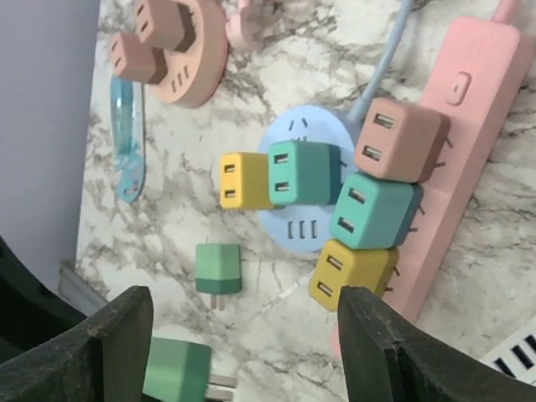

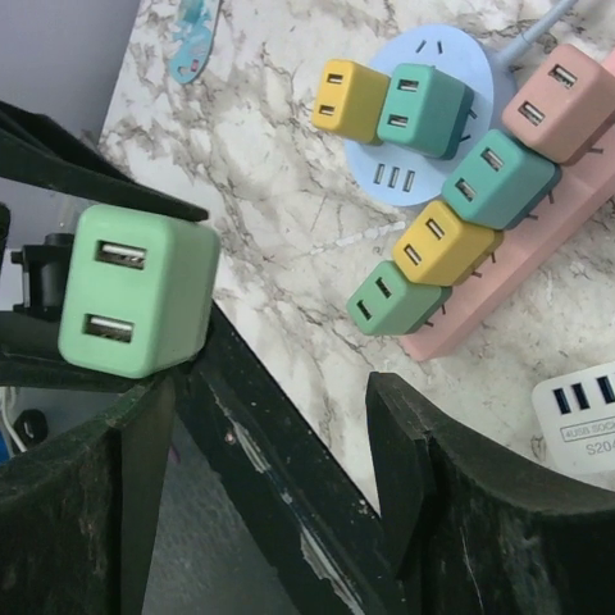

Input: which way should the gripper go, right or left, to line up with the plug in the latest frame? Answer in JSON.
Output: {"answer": "left"}
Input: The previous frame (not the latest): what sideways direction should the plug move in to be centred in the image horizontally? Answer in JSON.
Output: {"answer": "left"}
